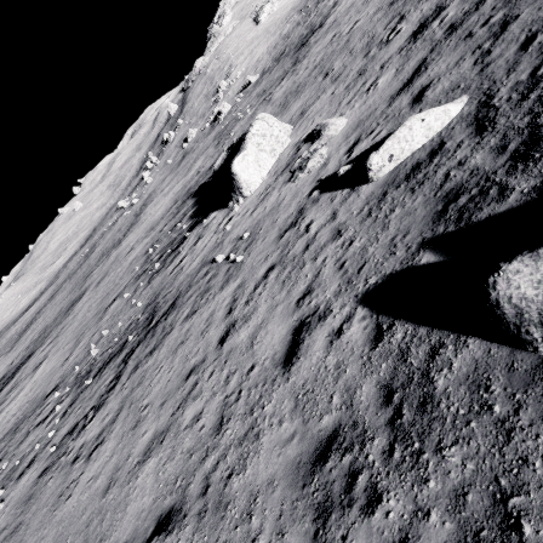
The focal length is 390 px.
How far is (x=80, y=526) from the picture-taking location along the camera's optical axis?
31.7 feet

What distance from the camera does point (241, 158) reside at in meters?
18.9

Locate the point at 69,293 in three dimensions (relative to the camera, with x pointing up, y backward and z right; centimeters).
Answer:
(-248, -4148, -2264)

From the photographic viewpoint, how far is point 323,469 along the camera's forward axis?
6231 millimetres

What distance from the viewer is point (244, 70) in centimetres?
6778

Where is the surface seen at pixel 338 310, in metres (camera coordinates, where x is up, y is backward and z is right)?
(-0.86, -8.71, 1.44)

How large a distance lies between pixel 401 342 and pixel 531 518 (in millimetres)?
3053

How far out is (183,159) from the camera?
54006 millimetres

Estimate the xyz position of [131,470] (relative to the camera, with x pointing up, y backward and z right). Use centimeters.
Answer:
(-517, -983, -366)

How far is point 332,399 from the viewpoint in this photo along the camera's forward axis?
7.08m

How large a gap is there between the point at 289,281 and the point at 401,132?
5225 millimetres

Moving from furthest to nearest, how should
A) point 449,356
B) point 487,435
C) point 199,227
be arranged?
point 199,227 > point 449,356 > point 487,435

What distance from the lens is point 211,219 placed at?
21.6 m

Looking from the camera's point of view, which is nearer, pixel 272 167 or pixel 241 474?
pixel 241 474

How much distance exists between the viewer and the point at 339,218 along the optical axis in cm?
1152

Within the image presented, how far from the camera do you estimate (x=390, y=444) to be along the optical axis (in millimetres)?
5769

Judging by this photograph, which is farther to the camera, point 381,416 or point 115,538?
point 115,538

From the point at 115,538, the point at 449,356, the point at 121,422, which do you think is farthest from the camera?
the point at 121,422

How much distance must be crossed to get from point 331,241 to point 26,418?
19220 millimetres

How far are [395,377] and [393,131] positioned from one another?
8611 millimetres

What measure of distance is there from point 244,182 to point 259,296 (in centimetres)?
917

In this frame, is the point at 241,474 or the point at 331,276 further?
the point at 331,276

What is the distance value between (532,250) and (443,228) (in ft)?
8.65
